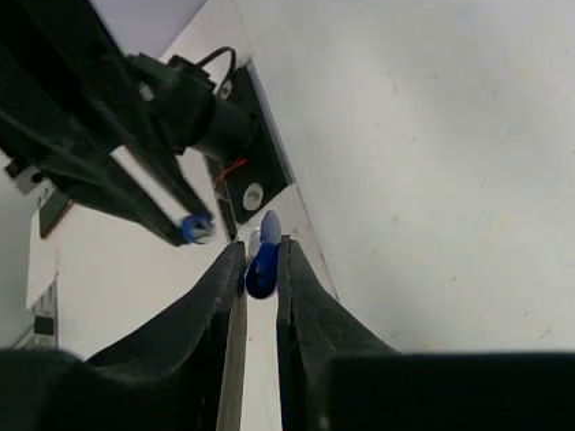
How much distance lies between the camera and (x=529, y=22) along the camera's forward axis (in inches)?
15.06

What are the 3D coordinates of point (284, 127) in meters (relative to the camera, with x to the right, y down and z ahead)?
(-0.003, -0.091, 0.554)

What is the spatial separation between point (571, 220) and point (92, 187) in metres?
0.273

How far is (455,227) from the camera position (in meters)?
0.382

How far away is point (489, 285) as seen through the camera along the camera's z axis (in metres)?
0.352

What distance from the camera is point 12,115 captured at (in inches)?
7.93

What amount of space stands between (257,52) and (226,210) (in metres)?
0.198

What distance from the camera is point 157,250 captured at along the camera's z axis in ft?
2.192

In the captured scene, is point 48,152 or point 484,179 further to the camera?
point 484,179

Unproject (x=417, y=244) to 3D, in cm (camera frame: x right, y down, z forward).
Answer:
(9.6, 2.1, 40.2)

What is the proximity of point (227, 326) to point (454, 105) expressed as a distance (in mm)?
364

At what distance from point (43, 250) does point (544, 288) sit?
844 millimetres

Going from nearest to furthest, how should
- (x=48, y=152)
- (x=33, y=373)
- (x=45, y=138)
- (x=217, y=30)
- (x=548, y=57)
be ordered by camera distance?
(x=33, y=373) < (x=45, y=138) < (x=48, y=152) < (x=548, y=57) < (x=217, y=30)

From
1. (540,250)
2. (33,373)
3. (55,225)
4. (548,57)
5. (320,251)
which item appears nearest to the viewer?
(33,373)

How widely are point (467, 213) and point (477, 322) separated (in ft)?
0.246

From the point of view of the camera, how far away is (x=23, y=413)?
0.107 ft

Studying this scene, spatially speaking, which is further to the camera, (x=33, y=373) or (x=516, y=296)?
(x=516, y=296)

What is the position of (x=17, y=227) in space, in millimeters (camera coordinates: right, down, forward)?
(-542, 23, 1076)

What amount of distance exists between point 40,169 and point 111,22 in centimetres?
59.0

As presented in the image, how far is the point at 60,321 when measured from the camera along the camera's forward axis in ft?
2.678

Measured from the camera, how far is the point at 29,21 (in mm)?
207

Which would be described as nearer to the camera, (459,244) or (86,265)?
(459,244)

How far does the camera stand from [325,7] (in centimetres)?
56.2
